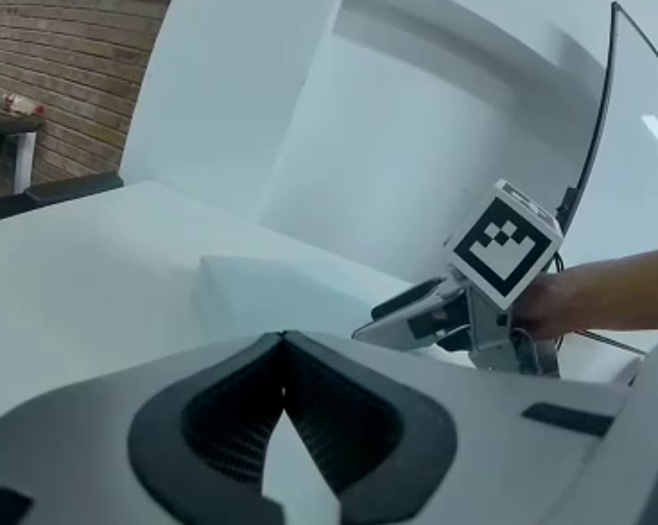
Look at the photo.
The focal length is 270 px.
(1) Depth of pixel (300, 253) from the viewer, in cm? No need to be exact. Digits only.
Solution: 61
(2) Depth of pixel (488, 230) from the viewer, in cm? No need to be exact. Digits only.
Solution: 20
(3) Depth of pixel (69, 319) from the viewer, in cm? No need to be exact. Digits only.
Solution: 19
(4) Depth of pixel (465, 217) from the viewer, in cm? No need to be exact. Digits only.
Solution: 87
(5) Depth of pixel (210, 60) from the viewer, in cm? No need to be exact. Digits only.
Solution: 48
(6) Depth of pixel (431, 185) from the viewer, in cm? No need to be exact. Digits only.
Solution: 82
